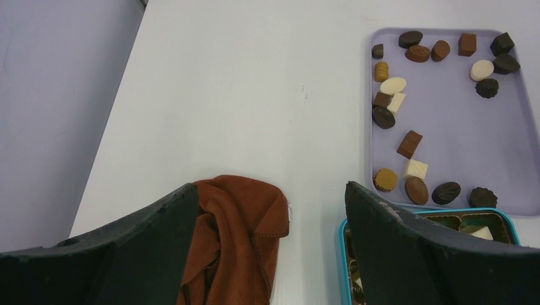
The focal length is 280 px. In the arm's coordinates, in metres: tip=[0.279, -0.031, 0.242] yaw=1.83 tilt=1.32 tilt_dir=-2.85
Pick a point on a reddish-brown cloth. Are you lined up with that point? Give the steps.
Reddish-brown cloth: pixel (242, 218)
Spot straight below the gripper: (290, 241)
Offset right in the image ≈ -0.064 m
Offset up in the image ≈ 0.029 m
Image right, in the arm's axes = (cos(yaw), sin(yaw)) = (cos(1.83), sin(1.83)) = (-0.256, 0.967)
Image up, in the arm's axes = (-sin(yaw), cos(yaw)) = (-0.967, -0.256)
Move = offset right × image right + offset up × image up = -0.064 × (-0.256, 0.967) + 0.029 × (-0.967, -0.256) = (-0.012, -0.069) m
Goal = tip + move = (0.279, -0.031) + (-0.012, -0.069) = (0.267, -0.100) m
Distance to move = √((-0.012)² + (-0.069)²) = 0.070 m
Lined up (within 0.02 m)? 0.070 ≥ 0.02, so no
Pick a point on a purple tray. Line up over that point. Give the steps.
Purple tray: pixel (479, 149)
Spot straight below the gripper: (290, 241)
Offset right in the image ≈ 0.264 m
Offset up in the image ≈ 0.117 m
Image right, in the arm's axes = (cos(yaw), sin(yaw)) = (cos(1.83), sin(1.83)) = (-0.256, 0.967)
Image up, in the arm's axes = (-sin(yaw), cos(yaw)) = (-0.967, -0.256)
Move = offset right × image right + offset up × image up = 0.264 × (-0.256, 0.967) + 0.117 × (-0.967, -0.256) = (-0.181, 0.225) m
Goal = tip + move = (0.279, -0.031) + (-0.181, 0.225) = (0.098, 0.194) m
Distance to move = √((-0.181)² + 0.225²) = 0.289 m
Lined up before the move (within 0.02 m)? 0.289 ≥ 0.02, so no
